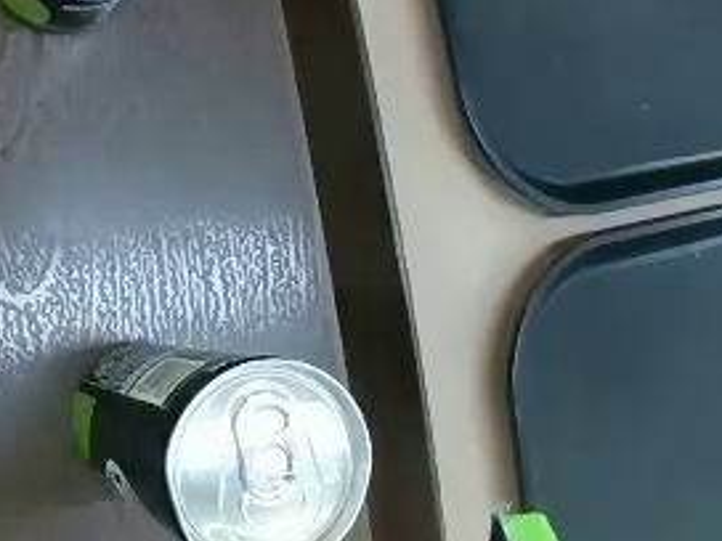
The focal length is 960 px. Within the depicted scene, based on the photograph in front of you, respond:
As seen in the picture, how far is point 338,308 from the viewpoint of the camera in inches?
14.15

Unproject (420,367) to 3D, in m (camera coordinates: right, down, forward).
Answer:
(0.022, 0.035, 0.346)

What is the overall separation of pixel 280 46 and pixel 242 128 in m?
0.04

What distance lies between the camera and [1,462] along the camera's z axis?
30.4cm

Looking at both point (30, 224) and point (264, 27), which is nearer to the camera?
point (30, 224)

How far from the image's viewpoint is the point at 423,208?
0.38 m

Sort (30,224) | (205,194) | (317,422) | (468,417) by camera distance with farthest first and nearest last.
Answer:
(468,417)
(205,194)
(30,224)
(317,422)

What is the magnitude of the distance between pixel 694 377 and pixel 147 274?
0.867 feet

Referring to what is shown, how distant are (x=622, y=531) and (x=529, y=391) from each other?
3.46 inches

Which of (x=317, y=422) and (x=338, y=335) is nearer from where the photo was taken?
(x=317, y=422)

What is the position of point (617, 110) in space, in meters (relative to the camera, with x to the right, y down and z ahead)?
(0.118, -0.071, 0.424)

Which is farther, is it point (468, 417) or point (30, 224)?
point (468, 417)

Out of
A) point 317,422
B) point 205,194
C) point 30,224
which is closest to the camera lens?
point 317,422

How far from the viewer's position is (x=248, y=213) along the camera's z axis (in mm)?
344

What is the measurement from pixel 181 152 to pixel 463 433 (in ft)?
0.52

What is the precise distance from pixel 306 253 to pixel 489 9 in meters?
0.13

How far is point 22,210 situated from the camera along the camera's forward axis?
309mm

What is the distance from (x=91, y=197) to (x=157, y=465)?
13.5 centimetres

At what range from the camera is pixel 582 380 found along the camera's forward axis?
410 mm

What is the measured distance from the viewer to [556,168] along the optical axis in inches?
16.02

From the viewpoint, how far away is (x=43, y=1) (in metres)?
0.28

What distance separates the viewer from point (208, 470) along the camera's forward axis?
21.3 cm

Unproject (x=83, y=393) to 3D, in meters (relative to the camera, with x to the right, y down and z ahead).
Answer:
(-0.090, 0.041, 0.306)
